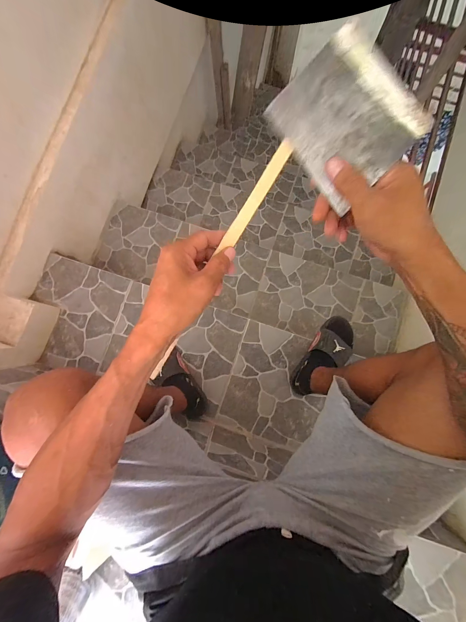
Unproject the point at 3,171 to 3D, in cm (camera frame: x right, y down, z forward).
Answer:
(-60.9, -36.9, 65.6)

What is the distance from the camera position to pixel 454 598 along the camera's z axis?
0.490 metres

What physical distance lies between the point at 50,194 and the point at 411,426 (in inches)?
40.04

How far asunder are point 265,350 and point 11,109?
934mm

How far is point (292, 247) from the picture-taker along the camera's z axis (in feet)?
3.936

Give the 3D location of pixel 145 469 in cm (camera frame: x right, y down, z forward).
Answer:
(-11.7, 21.1, 32.9)

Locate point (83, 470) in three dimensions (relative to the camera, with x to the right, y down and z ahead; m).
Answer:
(-0.139, 0.149, 0.230)

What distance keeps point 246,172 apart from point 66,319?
3.931 ft

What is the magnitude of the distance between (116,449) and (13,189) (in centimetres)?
80.5

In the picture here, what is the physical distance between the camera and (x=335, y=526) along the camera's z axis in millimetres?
358

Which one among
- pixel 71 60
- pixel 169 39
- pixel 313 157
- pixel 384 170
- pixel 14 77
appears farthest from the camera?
pixel 169 39

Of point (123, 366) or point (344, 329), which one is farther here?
point (344, 329)

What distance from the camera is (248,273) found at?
983 millimetres

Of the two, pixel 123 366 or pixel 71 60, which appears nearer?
pixel 123 366

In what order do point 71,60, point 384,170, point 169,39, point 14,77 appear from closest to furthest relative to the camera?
point 384,170 < point 14,77 < point 71,60 < point 169,39

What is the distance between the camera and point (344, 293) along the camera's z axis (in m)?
0.967

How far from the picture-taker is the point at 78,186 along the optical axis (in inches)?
32.64

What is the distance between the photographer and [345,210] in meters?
0.255

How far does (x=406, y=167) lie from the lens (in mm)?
224

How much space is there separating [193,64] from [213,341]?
144.7 centimetres

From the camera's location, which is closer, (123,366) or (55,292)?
(123,366)

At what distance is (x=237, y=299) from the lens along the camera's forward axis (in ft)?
3.249

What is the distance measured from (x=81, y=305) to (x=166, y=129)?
98.2cm
